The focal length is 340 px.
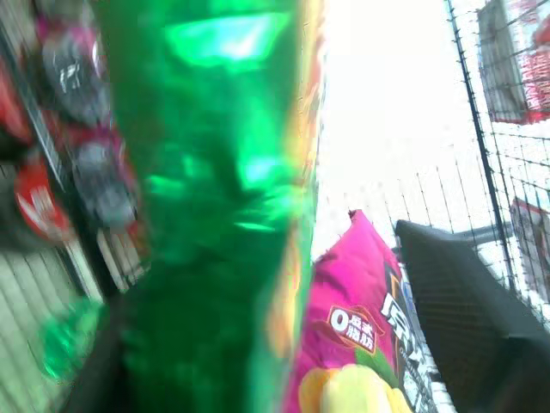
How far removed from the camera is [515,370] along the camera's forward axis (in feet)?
0.190

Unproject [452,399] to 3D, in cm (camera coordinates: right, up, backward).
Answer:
(3.8, -4.1, -7.1)

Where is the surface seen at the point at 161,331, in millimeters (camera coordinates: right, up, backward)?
(-20, -23, -61)

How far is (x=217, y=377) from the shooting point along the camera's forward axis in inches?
2.40

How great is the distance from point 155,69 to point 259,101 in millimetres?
19

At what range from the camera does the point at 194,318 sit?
0.204 ft

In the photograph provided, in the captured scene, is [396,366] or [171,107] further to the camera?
[396,366]

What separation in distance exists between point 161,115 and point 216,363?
46 millimetres

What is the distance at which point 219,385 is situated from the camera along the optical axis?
0.061 m

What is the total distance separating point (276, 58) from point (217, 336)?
5.3 cm

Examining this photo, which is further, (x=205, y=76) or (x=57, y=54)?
(x=57, y=54)

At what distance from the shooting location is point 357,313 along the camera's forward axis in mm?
158

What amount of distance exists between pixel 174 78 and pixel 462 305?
0.070m

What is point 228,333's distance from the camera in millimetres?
63

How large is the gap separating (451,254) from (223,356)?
0.172ft

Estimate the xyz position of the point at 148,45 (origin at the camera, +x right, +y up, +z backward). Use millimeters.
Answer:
(-21, 27, -57)

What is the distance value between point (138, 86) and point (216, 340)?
0.048 metres

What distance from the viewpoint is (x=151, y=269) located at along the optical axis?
0.068 m

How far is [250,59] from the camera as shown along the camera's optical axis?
61 millimetres

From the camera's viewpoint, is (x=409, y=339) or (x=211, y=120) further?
(x=409, y=339)

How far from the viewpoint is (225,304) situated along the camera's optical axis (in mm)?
64

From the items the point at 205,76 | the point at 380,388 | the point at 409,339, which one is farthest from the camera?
the point at 409,339

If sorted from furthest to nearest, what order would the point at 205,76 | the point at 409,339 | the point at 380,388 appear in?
the point at 409,339 → the point at 380,388 → the point at 205,76
